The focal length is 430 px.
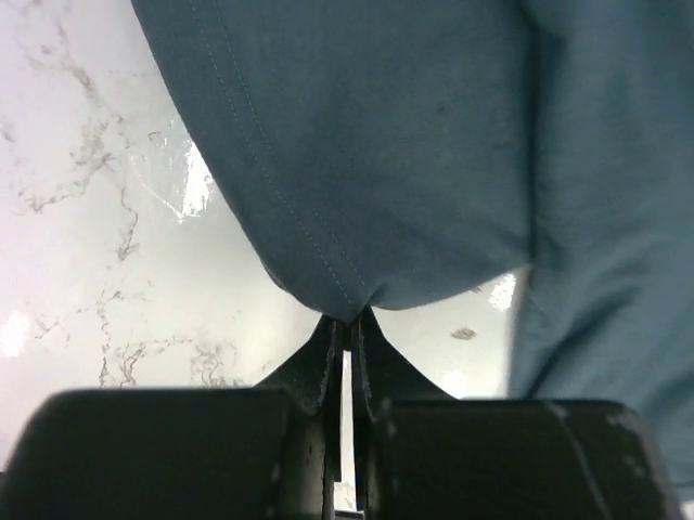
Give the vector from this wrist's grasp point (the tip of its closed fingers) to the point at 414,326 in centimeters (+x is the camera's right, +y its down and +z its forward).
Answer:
(2.9, 1.0, 3.9)

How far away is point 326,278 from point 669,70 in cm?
13.6

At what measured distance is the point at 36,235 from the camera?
0.501 feet

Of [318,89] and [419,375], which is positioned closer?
[419,375]

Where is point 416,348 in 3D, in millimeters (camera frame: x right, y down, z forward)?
(29, 40, 194)

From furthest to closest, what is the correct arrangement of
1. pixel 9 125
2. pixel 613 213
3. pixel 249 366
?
pixel 249 366, pixel 613 213, pixel 9 125

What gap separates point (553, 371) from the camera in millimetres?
194

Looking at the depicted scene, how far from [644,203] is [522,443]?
0.164 m

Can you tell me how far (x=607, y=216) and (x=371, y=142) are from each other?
94mm

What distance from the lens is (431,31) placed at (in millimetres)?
135

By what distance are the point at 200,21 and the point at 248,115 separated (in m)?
0.031

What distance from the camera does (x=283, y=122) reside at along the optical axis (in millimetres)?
146

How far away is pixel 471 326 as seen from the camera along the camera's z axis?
191 mm

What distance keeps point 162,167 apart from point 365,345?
9.7 cm

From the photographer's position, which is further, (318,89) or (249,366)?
(249,366)

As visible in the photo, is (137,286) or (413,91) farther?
(137,286)

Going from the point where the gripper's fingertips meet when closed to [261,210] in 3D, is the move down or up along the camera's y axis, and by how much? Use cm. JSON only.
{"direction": "up", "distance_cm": 3.7}

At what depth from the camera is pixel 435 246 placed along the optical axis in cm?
16.8

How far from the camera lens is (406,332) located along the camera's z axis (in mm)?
189

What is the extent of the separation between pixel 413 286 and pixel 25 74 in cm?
14.9

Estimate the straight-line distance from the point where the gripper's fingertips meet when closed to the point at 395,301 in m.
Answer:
0.034

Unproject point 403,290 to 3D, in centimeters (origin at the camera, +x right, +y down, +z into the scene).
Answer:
(2.1, 1.2, 17.4)

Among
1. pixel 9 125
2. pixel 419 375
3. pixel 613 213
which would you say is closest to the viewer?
pixel 419 375

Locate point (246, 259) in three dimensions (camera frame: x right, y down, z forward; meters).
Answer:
(-0.041, -0.001, 0.165)

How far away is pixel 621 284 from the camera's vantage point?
17.4cm

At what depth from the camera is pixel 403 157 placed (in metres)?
0.154

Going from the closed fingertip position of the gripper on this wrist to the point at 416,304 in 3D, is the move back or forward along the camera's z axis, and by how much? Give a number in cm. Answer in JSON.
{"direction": "forward", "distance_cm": 3.2}
